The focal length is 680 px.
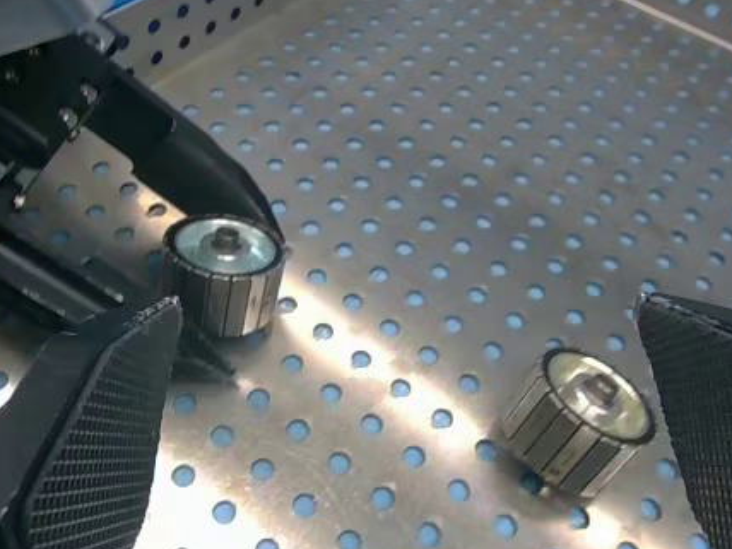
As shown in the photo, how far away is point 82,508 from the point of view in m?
0.07

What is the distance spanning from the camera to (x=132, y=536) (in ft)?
0.27

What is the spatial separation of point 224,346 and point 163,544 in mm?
61

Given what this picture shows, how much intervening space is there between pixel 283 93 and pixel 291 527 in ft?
0.59

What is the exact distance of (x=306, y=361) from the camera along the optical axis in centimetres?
21.5

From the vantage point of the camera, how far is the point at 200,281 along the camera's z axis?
18.7cm

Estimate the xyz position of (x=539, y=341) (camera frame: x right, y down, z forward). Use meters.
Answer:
(0.059, 0.023, 0.236)

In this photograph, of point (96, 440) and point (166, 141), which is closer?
point (96, 440)

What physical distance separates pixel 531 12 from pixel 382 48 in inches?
3.77

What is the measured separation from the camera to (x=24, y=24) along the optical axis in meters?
0.12

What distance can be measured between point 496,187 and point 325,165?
0.230 feet

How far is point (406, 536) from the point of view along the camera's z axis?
189 millimetres

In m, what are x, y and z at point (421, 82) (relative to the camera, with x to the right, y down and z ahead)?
(0.025, -0.088, 0.308)

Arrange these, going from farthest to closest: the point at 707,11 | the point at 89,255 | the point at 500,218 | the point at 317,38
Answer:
1. the point at 707,11
2. the point at 317,38
3. the point at 500,218
4. the point at 89,255

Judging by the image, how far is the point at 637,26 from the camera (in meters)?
0.37

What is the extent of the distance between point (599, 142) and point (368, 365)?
0.533 ft

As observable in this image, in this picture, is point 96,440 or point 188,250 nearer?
point 96,440

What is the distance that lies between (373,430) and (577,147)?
165mm

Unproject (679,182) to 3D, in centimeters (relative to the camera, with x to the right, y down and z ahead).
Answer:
(13.6, -4.0, 29.6)

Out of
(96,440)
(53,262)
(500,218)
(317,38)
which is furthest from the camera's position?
(317,38)

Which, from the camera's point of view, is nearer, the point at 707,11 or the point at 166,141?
the point at 166,141

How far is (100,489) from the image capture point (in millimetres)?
72

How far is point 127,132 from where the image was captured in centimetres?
19.7
